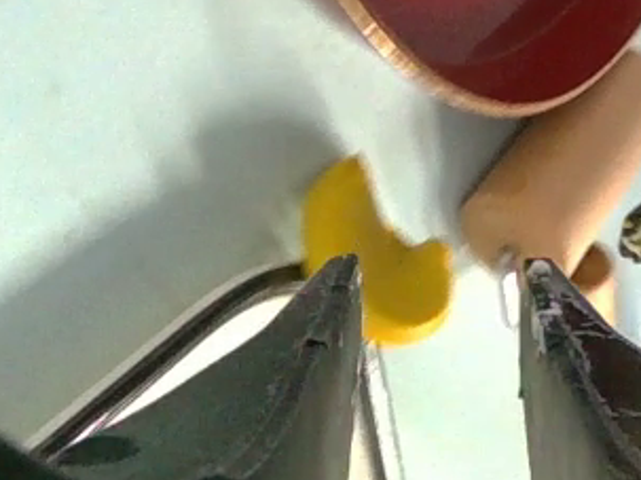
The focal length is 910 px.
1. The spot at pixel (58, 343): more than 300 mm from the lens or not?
no
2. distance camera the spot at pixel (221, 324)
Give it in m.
0.191 m
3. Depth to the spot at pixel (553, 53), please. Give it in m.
0.286 m
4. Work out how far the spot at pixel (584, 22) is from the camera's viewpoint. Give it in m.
0.303 m
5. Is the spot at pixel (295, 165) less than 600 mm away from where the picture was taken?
yes
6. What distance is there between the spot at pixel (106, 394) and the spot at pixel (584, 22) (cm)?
21.0 cm
